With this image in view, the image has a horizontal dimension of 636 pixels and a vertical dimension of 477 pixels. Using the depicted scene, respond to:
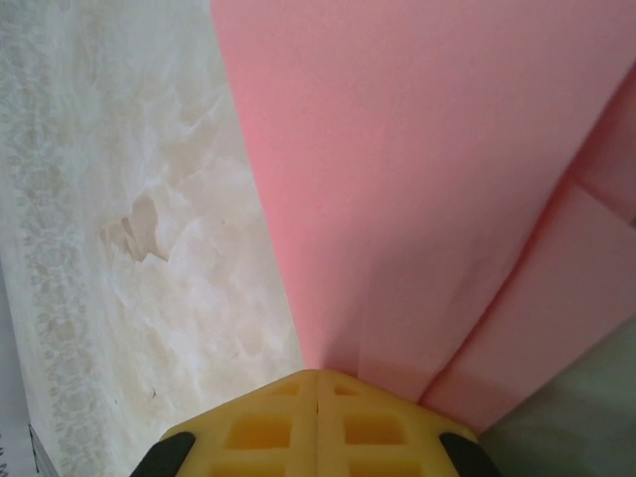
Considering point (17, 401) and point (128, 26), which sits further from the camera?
point (17, 401)

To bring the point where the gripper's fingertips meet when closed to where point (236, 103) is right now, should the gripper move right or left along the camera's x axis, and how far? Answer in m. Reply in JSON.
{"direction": "left", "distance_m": 0.023}

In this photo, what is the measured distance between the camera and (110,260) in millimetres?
197

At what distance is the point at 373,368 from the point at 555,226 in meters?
0.046

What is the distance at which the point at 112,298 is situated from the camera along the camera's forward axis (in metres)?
0.204

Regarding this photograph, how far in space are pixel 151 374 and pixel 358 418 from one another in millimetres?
142

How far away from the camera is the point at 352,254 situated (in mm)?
82

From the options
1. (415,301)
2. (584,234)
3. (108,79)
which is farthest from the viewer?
(108,79)

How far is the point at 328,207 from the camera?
85mm

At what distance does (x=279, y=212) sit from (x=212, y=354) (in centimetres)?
6.6

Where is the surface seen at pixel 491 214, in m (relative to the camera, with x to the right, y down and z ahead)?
(0.027, -0.004, 0.060)

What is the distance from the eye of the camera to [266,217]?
10.2 centimetres

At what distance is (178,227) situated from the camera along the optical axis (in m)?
0.139

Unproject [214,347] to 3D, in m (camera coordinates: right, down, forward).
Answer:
(-0.036, 0.036, 0.134)

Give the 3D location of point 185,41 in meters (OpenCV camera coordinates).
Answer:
(-0.041, -0.062, 0.119)

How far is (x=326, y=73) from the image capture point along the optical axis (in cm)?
7.9

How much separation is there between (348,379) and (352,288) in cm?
2.0

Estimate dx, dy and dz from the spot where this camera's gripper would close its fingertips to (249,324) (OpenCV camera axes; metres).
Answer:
(-0.021, -0.011, 0.023)

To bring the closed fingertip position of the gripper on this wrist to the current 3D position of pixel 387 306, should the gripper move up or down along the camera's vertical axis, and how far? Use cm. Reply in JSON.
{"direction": "up", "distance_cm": 2.3}

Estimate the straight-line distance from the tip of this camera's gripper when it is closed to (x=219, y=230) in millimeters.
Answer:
57

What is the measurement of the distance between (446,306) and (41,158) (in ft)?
0.994

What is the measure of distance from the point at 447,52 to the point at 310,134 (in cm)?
3.3

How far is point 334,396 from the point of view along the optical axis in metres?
0.077

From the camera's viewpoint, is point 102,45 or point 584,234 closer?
point 584,234

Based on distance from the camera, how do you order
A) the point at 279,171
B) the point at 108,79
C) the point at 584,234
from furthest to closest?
the point at 108,79
the point at 279,171
the point at 584,234

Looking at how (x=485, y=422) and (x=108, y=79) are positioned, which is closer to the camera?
(x=485, y=422)

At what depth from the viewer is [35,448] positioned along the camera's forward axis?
0.548m
